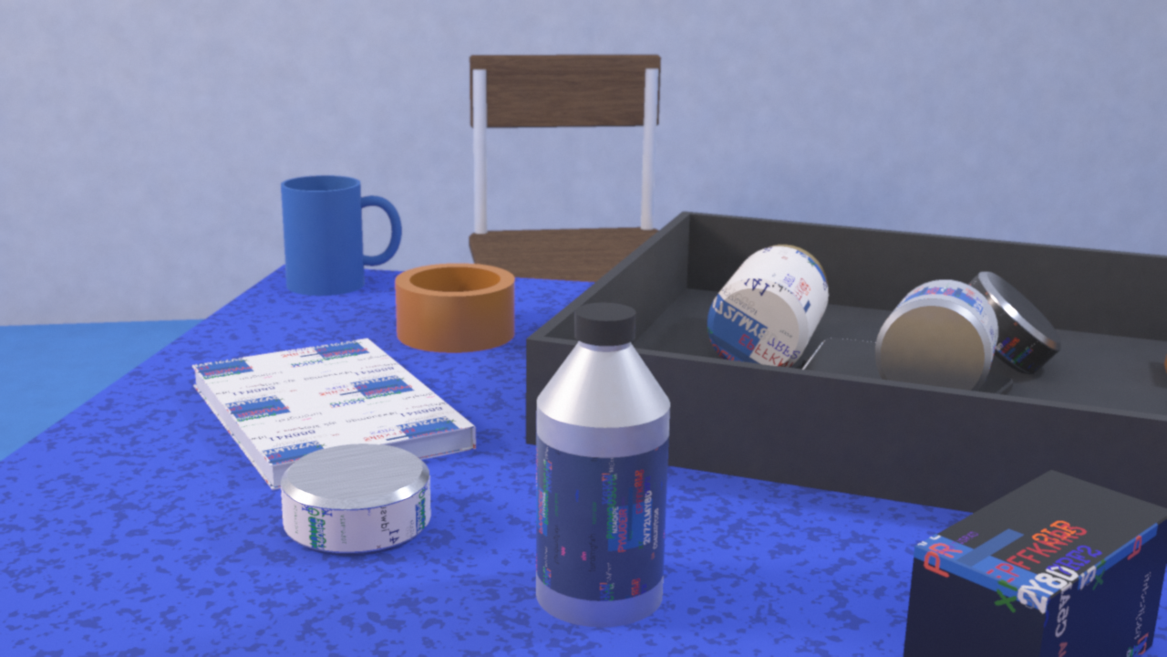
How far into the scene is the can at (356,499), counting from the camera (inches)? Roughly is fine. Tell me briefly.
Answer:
Close to 28 inches.
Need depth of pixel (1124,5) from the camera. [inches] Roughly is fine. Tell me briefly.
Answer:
About 154 inches from the camera.
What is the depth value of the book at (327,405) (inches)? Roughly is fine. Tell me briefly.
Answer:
I'd estimate 35 inches.
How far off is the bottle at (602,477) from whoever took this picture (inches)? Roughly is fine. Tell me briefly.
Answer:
It's about 25 inches away.
